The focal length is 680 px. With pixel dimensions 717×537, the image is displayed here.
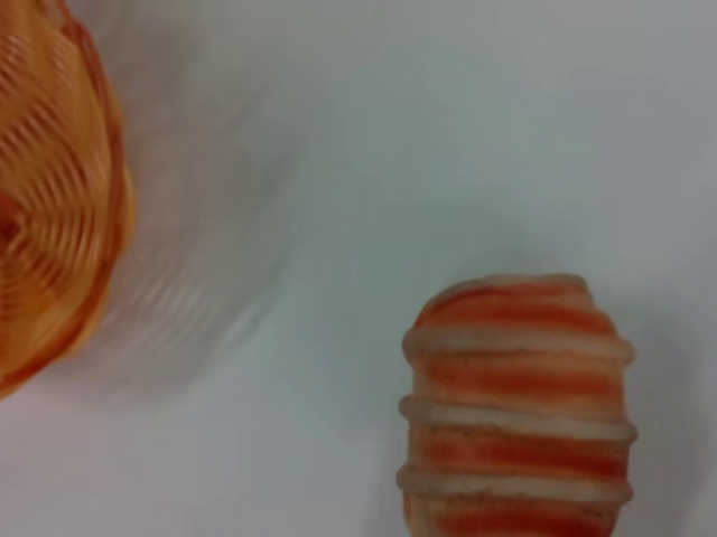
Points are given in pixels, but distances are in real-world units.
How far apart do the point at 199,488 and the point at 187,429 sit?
0.020 meters

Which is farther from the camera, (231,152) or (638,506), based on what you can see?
(231,152)

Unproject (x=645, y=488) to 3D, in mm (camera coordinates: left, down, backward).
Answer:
(-88, 68, -214)

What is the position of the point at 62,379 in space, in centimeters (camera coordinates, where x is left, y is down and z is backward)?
(10.4, 3.7, -23.5)

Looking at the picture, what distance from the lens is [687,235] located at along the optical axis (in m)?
0.228

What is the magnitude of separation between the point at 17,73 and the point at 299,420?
153mm

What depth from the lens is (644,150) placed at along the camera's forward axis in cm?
23.3

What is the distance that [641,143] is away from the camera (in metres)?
0.234

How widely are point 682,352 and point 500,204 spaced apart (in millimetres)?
76

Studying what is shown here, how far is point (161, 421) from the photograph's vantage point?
0.753 ft

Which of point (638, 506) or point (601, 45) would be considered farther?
point (601, 45)

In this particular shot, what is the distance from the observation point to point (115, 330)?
9.30 inches

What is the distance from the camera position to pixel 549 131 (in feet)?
0.777

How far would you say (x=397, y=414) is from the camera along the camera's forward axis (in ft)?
0.733

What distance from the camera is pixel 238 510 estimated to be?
0.222 m

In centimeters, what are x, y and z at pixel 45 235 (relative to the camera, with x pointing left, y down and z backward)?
(10.7, -1.2, -22.8)

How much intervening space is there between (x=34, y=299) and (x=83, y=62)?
78 mm

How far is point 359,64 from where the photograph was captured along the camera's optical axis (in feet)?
0.812

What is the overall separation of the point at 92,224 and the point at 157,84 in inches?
2.38

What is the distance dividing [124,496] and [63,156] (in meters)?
0.116
